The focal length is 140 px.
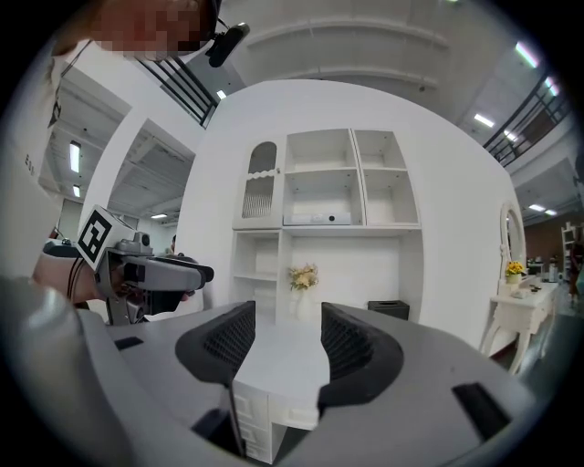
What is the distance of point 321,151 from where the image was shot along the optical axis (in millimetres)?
908

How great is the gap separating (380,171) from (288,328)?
0.94m

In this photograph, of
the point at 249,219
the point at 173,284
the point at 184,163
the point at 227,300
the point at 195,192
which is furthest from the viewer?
the point at 184,163

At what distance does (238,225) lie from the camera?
739 mm

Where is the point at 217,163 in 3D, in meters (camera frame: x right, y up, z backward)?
(-0.754, 0.750, -1.265)

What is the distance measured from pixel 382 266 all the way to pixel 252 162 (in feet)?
3.41

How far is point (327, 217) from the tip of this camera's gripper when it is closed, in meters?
0.57

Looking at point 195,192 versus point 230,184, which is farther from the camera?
point 195,192

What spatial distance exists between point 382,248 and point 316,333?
620mm

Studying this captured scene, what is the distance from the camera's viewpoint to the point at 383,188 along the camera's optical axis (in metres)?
0.77

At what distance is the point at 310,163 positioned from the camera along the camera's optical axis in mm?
962

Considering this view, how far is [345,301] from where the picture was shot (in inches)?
29.71

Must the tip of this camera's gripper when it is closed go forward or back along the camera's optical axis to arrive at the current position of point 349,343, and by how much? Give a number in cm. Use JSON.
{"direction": "back", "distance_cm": 3.9}

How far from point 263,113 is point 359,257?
1.75 metres

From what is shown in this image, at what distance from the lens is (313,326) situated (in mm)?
643

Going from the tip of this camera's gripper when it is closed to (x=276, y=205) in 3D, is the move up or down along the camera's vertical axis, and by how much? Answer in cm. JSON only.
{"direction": "up", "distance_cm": 20.2}

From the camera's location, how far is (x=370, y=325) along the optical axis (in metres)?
0.06

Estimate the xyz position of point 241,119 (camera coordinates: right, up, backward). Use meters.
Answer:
(-0.584, 1.418, -1.344)

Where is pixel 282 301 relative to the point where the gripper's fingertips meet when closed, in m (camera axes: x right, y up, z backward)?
(-0.028, -0.297, -0.572)

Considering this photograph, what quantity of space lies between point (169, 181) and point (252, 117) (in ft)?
7.51

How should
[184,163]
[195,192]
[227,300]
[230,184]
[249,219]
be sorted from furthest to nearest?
[184,163] → [195,192] → [230,184] → [227,300] → [249,219]

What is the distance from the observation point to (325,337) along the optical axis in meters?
0.10

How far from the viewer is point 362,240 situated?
0.80 m

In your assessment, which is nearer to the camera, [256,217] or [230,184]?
[256,217]

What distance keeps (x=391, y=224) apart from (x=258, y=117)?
167.7 cm

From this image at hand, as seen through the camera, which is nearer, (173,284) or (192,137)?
(173,284)

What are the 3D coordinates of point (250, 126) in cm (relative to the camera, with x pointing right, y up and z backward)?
(-42.4, 119.3, -125.6)
